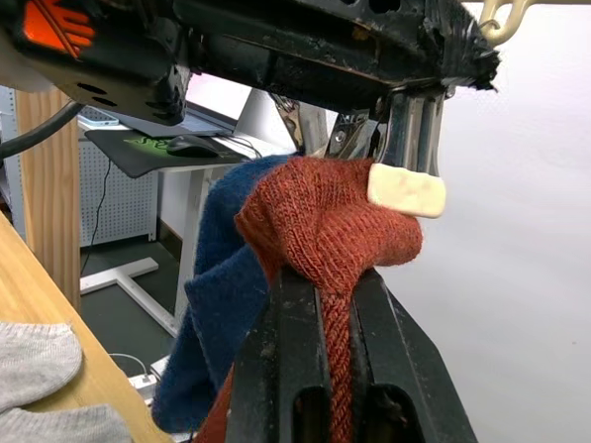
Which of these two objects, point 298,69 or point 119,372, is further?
point 119,372

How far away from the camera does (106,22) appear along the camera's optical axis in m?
0.073

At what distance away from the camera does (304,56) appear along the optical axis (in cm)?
8.5

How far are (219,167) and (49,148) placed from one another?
1.967 feet

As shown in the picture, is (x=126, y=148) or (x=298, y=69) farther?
(x=126, y=148)

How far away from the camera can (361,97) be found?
3.70 inches

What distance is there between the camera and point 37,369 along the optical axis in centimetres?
23.8

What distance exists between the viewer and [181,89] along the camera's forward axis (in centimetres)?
9.4

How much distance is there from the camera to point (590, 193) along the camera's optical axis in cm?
57.5

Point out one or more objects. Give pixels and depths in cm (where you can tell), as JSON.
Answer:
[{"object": "blue sock", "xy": [214, 297]}, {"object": "rust-red sock", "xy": [327, 222], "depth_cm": 8.0}]

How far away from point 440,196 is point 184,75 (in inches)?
2.74

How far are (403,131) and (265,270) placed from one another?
0.151 feet

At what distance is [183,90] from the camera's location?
95 mm

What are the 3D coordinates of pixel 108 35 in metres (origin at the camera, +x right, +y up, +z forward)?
(-0.036, 0.036, 0.074)

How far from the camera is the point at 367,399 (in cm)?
6.0

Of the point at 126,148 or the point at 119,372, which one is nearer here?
the point at 119,372

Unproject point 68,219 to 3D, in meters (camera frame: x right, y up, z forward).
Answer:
(-0.218, 0.002, 0.367)

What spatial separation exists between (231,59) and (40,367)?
0.245 meters
